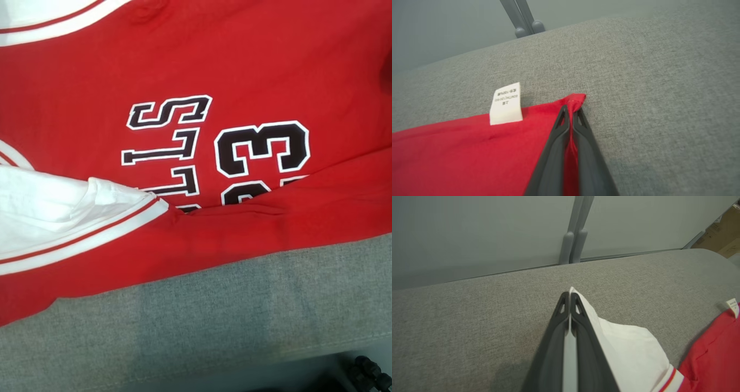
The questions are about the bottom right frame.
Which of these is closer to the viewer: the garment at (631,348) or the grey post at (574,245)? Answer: The garment.
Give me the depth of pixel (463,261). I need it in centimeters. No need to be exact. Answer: 35 cm.
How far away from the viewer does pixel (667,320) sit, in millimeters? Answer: 161 mm.
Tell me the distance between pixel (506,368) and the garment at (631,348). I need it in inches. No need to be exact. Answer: 5 in.
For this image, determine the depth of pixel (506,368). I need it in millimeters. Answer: 102 mm.
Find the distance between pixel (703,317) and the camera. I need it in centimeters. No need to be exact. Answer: 18 cm.
